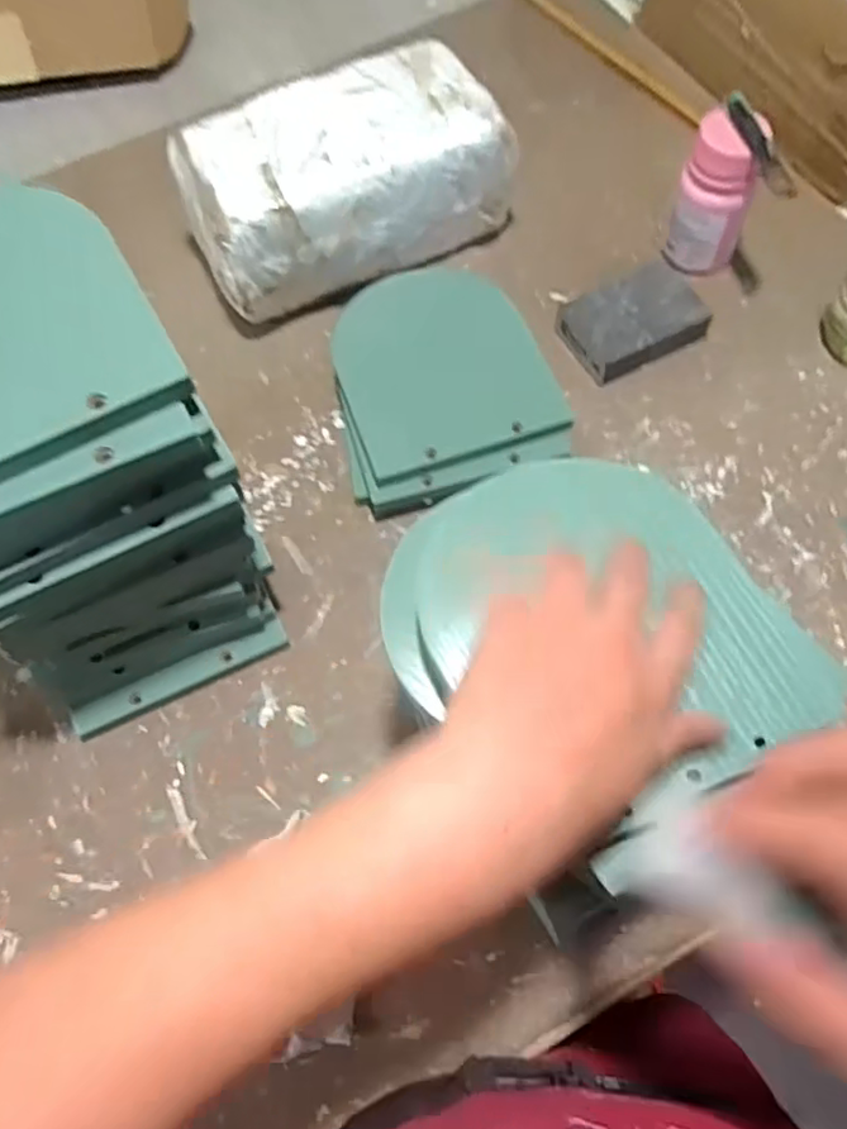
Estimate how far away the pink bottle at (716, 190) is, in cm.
56.8
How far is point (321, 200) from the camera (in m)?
0.527
